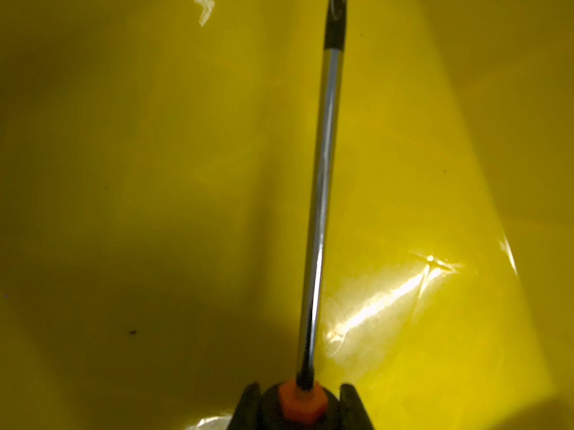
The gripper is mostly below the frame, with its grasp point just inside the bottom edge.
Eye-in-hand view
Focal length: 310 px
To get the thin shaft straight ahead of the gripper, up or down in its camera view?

Up

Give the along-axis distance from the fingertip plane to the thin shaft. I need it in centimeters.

About 2.9 cm

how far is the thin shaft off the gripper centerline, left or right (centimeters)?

Right 0.9 cm

